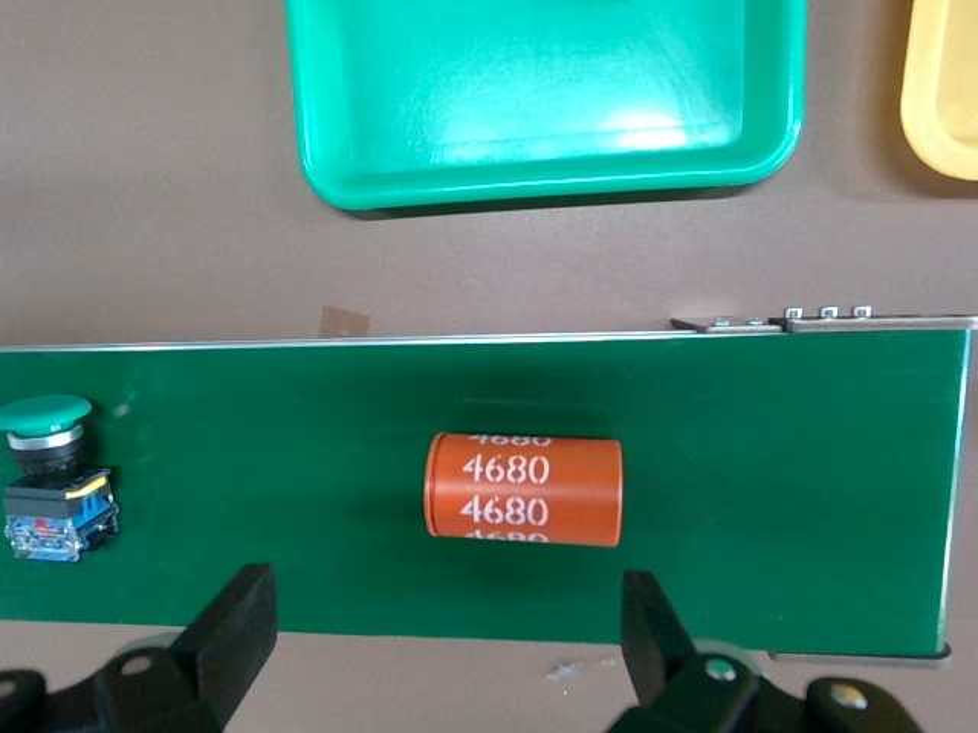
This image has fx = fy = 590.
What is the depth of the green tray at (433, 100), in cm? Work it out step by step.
Actual size ≈ 25.2 cm
Opposite edges: (295, 104), (801, 104)
Size in pixels = 801 − 295 = 506 px
Depth = focal length × actual size ÷ size in pixels = 590 × 25.2 ÷ 506 = 29.4 cm
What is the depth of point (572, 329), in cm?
33.3
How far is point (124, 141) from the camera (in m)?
0.347
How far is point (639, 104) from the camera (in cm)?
30.9
